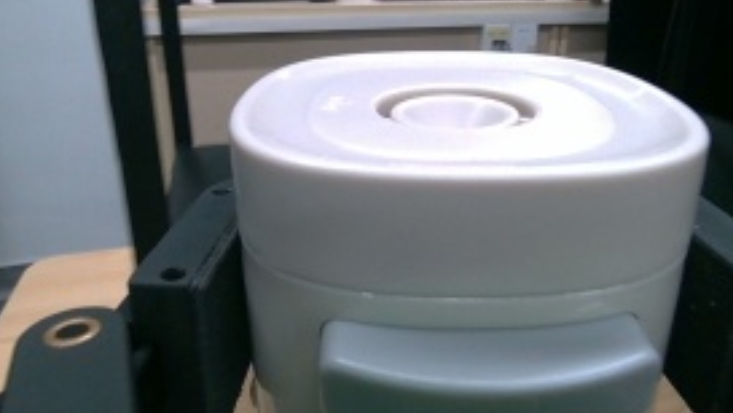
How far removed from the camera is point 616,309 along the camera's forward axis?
0.07 meters

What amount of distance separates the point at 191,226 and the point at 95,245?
5.655ft

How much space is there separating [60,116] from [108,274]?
3.641 feet

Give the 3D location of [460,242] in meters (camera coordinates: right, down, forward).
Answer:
(0.010, 0.004, 0.060)

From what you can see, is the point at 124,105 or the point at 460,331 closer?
the point at 460,331

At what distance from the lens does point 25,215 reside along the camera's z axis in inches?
61.36

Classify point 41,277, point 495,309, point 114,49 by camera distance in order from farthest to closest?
point 41,277 → point 114,49 → point 495,309

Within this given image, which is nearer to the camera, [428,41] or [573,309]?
[573,309]

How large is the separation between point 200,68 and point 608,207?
5.291 ft

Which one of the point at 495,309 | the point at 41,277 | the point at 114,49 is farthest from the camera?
the point at 41,277

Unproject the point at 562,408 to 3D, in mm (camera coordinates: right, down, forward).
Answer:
(20, 20, 58)

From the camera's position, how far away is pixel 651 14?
1.52m

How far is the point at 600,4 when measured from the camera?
1.75m

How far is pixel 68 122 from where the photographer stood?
1.50m

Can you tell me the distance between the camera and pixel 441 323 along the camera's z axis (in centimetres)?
6.4

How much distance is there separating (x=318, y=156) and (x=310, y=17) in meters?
1.59

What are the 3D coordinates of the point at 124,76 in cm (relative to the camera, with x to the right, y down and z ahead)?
(-7.3, -4.0, 17.6)

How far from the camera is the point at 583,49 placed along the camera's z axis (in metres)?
1.82

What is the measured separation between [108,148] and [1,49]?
0.34m

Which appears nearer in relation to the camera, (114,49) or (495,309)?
(495,309)

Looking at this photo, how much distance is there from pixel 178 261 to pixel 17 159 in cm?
167.5

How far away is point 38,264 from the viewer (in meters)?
0.58

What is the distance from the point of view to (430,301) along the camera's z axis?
6.3 centimetres
